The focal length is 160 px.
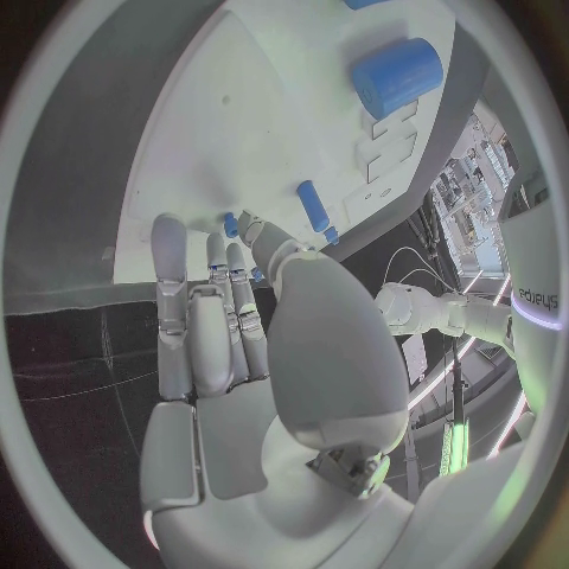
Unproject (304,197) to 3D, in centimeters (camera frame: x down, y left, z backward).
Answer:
(-6.2, -2.3, -13.5)

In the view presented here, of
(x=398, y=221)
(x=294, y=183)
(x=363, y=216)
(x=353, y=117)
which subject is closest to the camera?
(x=353, y=117)

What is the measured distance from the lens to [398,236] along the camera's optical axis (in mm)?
635

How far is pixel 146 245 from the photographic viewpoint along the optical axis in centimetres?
11.4

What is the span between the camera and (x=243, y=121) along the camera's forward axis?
0.073 m

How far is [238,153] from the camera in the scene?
0.297ft

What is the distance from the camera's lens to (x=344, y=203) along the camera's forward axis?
218 mm

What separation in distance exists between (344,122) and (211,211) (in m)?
0.125

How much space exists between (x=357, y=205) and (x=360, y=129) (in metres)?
0.148

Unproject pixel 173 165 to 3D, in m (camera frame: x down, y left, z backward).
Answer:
(-0.056, 0.062, -0.073)

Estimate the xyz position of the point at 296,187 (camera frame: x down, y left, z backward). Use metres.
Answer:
(-0.076, -0.018, -0.148)

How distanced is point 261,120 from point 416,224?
885mm

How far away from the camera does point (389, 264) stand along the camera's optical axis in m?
0.654

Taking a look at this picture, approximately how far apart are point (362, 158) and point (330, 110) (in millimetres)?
64

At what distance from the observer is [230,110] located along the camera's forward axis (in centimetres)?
6.4

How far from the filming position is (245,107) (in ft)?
0.216

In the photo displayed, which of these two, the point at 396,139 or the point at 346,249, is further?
the point at 346,249

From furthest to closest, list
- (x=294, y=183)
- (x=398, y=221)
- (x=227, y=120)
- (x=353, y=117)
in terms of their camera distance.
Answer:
(x=398, y=221), (x=294, y=183), (x=353, y=117), (x=227, y=120)

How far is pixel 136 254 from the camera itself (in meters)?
0.114

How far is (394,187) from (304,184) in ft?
0.747

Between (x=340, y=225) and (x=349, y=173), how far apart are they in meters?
0.145

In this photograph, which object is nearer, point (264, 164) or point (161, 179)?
point (161, 179)
